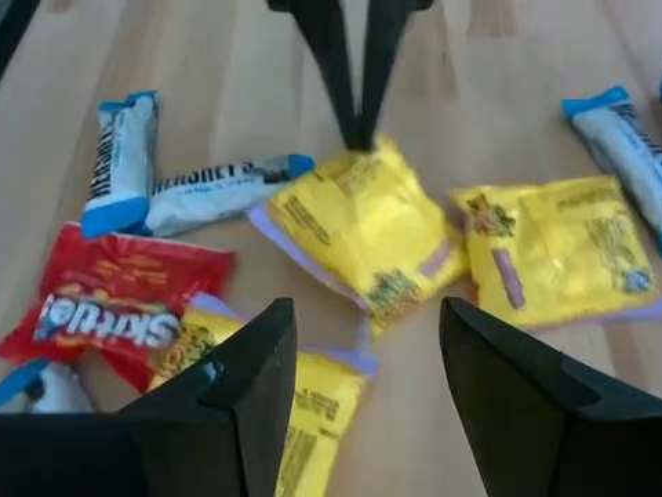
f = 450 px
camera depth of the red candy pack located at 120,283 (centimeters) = 19.0
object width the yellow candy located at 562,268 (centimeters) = 6.7
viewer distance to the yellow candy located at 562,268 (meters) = 0.175
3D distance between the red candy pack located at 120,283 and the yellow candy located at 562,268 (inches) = 7.1
